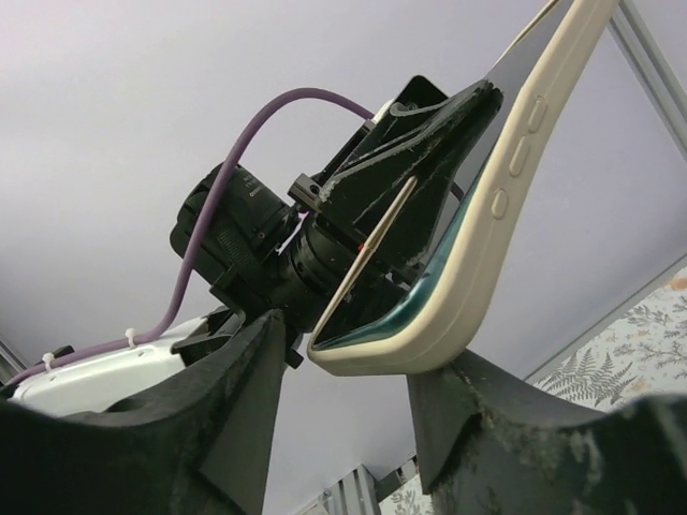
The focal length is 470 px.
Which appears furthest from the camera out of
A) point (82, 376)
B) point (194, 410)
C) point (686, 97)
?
point (686, 97)

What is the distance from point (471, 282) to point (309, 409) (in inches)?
27.17

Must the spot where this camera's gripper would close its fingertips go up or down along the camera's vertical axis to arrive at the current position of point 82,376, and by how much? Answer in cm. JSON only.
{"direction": "down", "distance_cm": 7.1}

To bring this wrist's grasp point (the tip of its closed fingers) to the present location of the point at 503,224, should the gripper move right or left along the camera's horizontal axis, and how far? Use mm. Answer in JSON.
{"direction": "right", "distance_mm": 33}

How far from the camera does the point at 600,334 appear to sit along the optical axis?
0.64 meters

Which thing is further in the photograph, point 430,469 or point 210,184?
point 210,184

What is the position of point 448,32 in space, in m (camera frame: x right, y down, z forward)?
(0.152, -0.327, 0.676)

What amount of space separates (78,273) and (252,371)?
26.71 inches

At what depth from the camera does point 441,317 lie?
0.287 ft

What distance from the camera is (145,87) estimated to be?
25.56 inches

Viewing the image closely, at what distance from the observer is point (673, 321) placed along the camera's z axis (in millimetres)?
572

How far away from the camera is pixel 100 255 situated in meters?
0.67

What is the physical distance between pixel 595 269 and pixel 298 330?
0.62 m

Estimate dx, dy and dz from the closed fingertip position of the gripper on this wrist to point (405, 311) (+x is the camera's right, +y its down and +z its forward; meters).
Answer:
(0.013, -0.009, -0.052)

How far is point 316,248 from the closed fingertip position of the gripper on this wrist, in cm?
11.4

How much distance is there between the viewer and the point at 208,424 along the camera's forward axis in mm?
72

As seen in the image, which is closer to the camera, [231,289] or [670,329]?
[231,289]

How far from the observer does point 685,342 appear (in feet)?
1.75

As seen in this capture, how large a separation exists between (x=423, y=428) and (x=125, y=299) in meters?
0.67

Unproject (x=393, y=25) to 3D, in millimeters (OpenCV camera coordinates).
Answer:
(72, -334, 668)

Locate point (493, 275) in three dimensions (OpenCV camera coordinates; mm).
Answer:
(30, 4, 92)

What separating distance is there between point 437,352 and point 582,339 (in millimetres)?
667

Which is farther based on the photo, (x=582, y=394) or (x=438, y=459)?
(x=582, y=394)

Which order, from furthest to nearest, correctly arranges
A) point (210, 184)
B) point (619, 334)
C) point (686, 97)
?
1. point (686, 97)
2. point (619, 334)
3. point (210, 184)

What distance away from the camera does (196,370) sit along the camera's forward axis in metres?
0.10

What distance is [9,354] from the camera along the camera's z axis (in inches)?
26.28

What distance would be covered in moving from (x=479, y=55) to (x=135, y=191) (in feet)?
1.77
